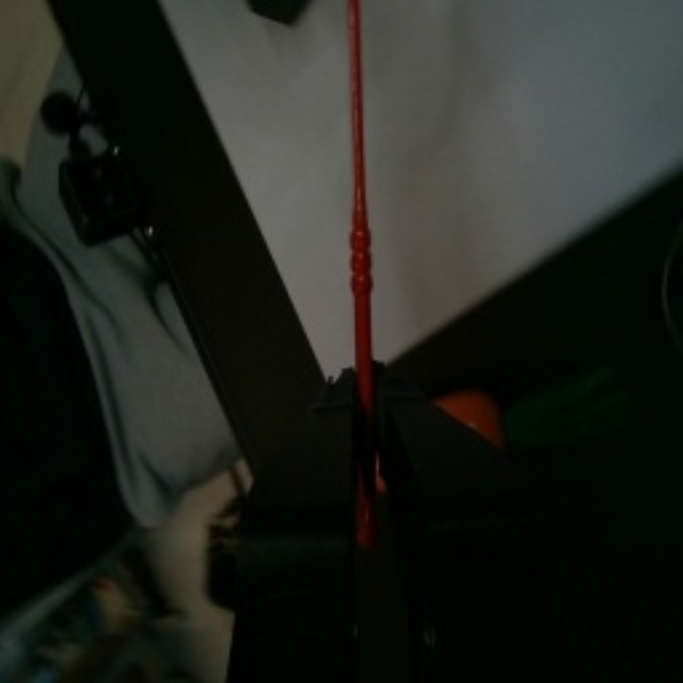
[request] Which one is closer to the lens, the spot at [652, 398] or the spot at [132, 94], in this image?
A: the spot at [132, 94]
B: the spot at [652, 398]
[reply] B: the spot at [652, 398]
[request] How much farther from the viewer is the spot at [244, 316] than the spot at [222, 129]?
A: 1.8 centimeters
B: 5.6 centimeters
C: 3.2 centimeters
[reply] B: 5.6 centimeters
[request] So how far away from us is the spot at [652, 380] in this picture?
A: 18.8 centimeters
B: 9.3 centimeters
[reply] A: 18.8 centimeters
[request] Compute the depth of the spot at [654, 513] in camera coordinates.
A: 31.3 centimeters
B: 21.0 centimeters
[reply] B: 21.0 centimeters
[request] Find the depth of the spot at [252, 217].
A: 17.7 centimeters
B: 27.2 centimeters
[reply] B: 27.2 centimeters
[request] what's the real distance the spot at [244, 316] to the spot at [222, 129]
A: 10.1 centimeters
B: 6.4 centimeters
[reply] A: 10.1 centimeters
